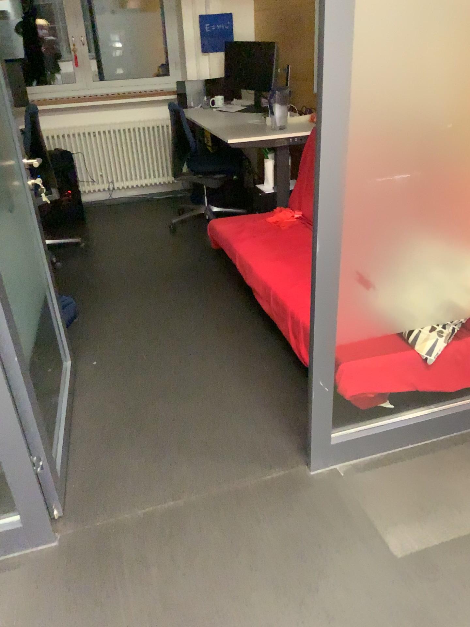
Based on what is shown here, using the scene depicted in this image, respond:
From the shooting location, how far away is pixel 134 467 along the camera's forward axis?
6.43ft

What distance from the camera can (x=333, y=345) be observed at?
1684mm

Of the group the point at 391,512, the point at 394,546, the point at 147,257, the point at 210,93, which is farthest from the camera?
the point at 210,93

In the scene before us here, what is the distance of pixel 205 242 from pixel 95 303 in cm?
105

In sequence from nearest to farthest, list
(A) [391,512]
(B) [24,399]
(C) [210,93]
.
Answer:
1. (B) [24,399]
2. (A) [391,512]
3. (C) [210,93]

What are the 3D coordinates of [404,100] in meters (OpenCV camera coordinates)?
(0.45, -0.55, 1.39)

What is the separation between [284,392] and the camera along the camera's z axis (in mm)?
2336

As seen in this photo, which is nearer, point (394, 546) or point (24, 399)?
point (24, 399)

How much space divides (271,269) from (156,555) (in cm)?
143

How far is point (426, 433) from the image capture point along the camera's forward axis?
198cm

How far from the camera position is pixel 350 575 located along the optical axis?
153cm

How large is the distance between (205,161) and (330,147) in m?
3.14

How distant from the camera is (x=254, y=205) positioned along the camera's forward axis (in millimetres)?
3826

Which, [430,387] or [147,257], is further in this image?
[147,257]

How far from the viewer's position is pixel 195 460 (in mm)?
1983

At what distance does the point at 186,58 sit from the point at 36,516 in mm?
4393

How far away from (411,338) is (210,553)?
101cm

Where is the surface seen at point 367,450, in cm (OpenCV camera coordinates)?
(49, 53, 192)

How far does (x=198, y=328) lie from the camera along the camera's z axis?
2.87 m

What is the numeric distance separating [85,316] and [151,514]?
158 cm

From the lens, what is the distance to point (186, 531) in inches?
66.9

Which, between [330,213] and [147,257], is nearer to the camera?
[330,213]

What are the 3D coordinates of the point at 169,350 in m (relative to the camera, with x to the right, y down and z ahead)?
(-0.33, 0.22, 2.68)
